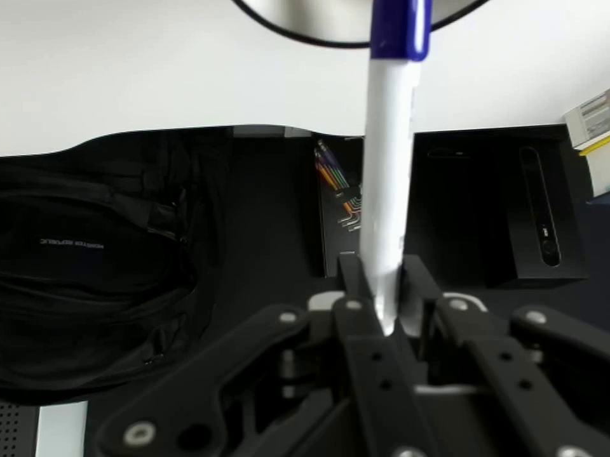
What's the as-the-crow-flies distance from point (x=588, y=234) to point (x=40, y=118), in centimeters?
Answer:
74.1 centimeters
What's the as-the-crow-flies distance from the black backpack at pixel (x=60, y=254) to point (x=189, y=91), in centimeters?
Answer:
28.8 centimeters
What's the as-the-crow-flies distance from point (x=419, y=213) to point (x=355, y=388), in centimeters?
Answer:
63.6 centimeters
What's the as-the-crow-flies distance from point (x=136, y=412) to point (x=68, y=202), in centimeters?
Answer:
51.1 centimeters
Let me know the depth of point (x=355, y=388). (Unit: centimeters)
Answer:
8.8 centimeters
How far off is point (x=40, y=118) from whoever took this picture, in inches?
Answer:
13.7 inches
